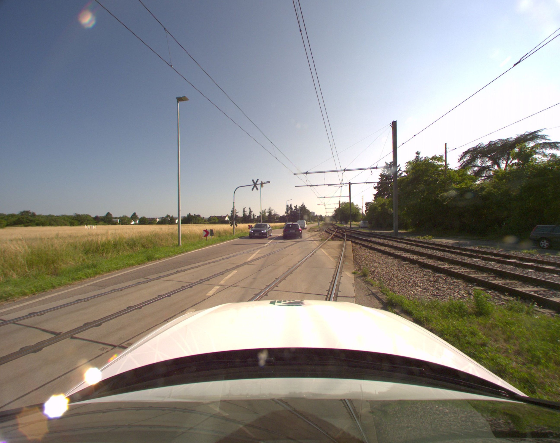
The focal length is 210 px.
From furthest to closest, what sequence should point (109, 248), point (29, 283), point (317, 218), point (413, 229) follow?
1. point (317, 218)
2. point (413, 229)
3. point (109, 248)
4. point (29, 283)

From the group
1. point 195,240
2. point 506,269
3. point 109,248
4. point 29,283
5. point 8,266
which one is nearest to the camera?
point 29,283

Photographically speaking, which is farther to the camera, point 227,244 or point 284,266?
point 227,244

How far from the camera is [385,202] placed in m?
44.7

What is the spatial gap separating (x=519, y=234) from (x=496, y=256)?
36.9 ft

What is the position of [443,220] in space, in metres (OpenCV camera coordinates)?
(19.10, 0.09, 25.01)

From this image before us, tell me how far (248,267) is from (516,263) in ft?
32.4

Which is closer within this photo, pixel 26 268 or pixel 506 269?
pixel 26 268

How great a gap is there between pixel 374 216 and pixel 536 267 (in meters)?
43.2

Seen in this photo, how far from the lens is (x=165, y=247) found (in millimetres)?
11374

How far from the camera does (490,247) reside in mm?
12064

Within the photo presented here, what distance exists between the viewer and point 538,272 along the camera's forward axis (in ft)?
21.5

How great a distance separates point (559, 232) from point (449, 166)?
19.8 meters

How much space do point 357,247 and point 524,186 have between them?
1612 centimetres

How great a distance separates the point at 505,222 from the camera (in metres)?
19.1

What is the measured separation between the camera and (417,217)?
27.8 metres

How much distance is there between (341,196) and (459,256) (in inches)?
1615

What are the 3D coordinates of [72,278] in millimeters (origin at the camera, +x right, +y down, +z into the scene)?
(-5650, 1531, 5613)

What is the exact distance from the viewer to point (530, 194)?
16.2 m

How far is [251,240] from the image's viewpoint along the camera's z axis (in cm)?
1777

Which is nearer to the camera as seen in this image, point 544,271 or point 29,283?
point 29,283

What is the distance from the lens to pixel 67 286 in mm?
5243

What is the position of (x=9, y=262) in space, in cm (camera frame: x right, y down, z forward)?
(-750, 113, 573)
